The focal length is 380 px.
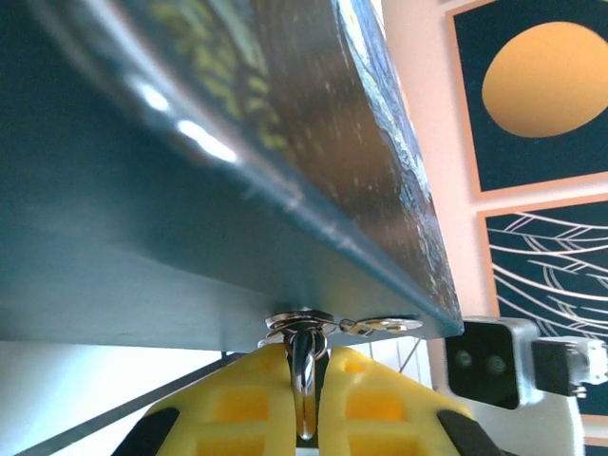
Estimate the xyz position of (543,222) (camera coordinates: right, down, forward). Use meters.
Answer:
(0.373, -0.011, 0.575)

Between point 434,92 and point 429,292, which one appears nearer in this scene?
point 429,292

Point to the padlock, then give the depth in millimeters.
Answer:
(304, 385), 72 millimeters

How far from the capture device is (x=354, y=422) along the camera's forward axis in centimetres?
6.1

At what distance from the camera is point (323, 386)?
7.2 centimetres

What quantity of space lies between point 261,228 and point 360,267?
2.1 centimetres

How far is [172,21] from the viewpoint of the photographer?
0.108 ft

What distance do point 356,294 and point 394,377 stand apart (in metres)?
0.019

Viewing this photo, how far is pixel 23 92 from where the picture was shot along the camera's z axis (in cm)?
2.8

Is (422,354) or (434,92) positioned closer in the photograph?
(422,354)

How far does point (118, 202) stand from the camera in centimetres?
4.0

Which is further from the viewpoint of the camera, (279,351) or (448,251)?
(448,251)

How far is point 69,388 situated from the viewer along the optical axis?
9.7cm

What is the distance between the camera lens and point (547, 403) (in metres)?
0.180

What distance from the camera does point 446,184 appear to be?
2.081ft

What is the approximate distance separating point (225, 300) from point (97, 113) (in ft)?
0.153

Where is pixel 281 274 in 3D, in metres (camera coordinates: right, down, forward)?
(-0.003, 0.007, 0.060)

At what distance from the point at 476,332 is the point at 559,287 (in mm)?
476
